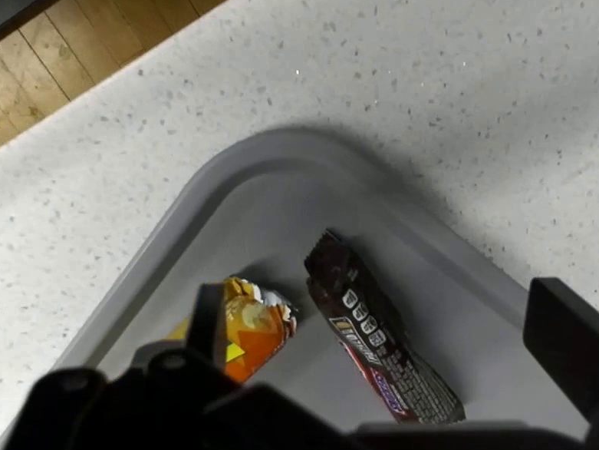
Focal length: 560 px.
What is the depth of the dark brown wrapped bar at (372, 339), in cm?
27.6
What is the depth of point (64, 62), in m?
1.05
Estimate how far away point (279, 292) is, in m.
0.29
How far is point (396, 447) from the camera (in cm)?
8.9
